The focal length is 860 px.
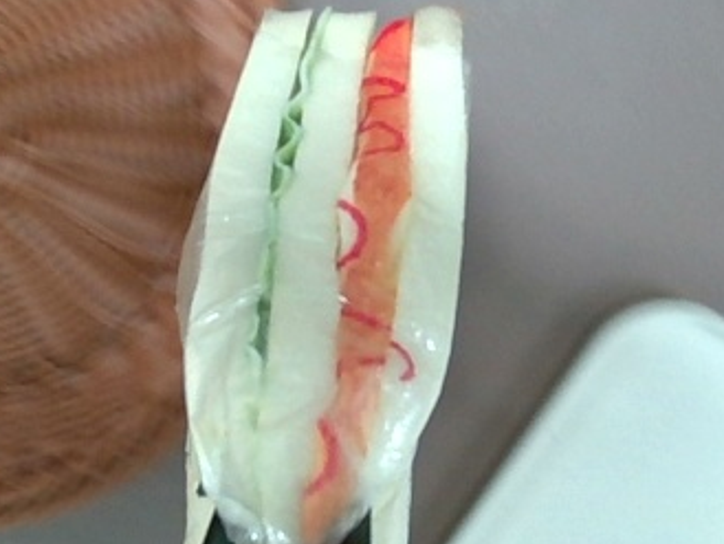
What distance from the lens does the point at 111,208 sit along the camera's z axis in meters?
0.321

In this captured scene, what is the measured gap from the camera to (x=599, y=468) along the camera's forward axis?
35.3cm

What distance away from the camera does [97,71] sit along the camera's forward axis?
30.7cm

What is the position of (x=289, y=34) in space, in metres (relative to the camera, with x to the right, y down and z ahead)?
(-0.014, -0.046, 0.163)

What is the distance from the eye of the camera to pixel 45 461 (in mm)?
319

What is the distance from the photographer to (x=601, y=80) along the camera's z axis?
1.032 feet

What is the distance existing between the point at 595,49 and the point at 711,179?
0.067m

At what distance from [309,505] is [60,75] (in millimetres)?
230

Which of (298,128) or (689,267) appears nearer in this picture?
(298,128)

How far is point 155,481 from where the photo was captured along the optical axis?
0.366 m

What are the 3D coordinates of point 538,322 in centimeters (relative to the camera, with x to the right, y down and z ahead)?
(7.0, 2.0, 34.0)

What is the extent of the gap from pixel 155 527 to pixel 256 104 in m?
0.270

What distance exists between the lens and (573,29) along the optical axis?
310 millimetres

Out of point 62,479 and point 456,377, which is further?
point 456,377

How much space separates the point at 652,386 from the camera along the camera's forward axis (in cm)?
34.2

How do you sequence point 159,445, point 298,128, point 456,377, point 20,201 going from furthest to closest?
1. point 456,377
2. point 20,201
3. point 159,445
4. point 298,128
